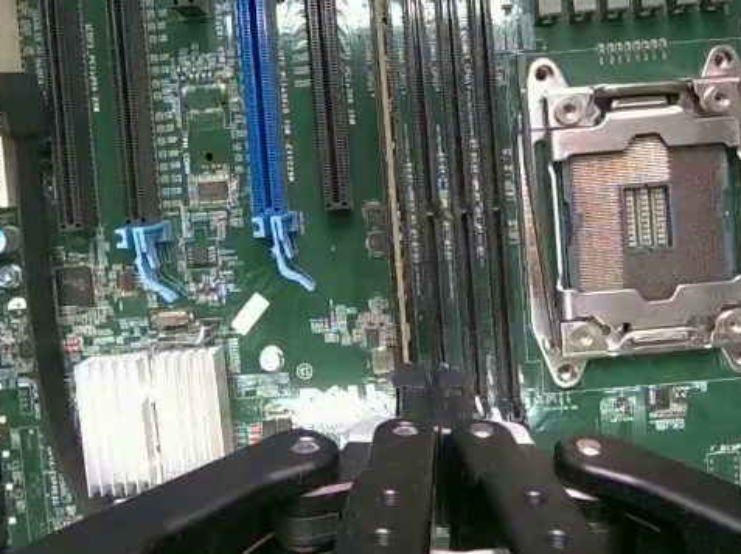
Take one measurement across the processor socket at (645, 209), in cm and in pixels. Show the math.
Actual size ≈ 8.4 cm
Opposite edges: (635, 84), (658, 353)
Apparent size = √((658 - 635)² + (353 - 84)²) = 270 px
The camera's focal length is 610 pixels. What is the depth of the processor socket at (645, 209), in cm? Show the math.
Distance from the camera = focal length × actual size / apparent size = 610 × 8.4 / 270 = 19.0 cm
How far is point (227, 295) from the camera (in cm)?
19.5
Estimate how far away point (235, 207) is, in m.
0.195
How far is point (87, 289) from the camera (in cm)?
19.6
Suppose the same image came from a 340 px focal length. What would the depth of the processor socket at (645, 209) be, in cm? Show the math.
Distance from the camera = focal length × actual size / apparent size = 340 × 8.4 / 270 = 10.6 cm
